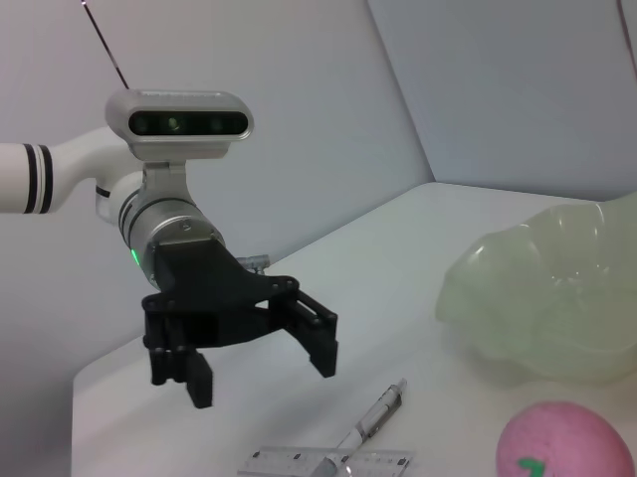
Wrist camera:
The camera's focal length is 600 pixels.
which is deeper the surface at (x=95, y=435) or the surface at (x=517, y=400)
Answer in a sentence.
Depth comparison of the surface at (x=95, y=435) and the surface at (x=517, y=400): the farther is the surface at (x=95, y=435).

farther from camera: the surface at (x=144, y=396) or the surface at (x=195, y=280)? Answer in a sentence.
Of the surface at (x=144, y=396) and the surface at (x=195, y=280), the one with the larger depth is the surface at (x=144, y=396).

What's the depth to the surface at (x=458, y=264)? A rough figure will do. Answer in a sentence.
Seen from the camera, the surface at (x=458, y=264) lies at a depth of 0.51 m.

